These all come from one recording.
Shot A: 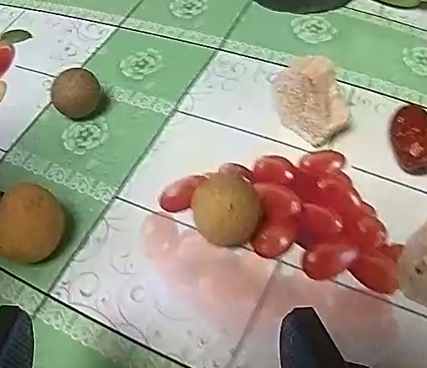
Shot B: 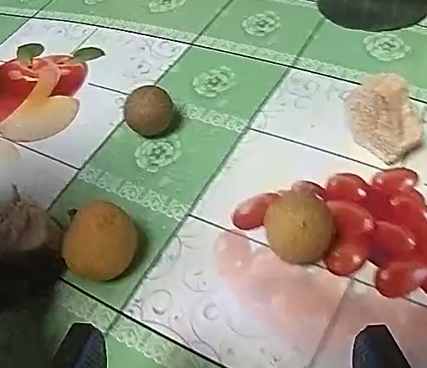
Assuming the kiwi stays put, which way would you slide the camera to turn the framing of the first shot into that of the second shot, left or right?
Left.
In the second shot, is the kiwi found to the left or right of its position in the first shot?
Right.
